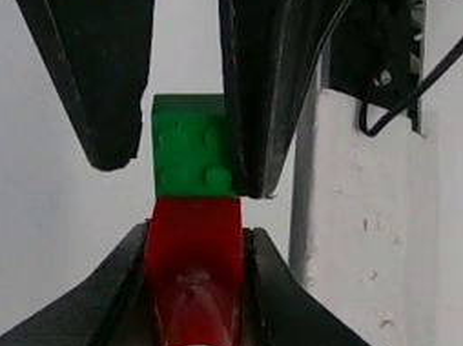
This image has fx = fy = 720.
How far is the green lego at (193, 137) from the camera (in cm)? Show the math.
Real span ≈ 1.8 cm
Edge pixels: (191, 95), (196, 195)
Apparent span = √((196 − 191)² + (195 − 95)²) = 100 px
Depth = focal length × real span ÷ apparent span = 720 × 1.8 ÷ 100 = 13.0 cm
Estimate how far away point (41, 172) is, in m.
0.351
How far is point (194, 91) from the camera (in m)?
0.409
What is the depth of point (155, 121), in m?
0.122
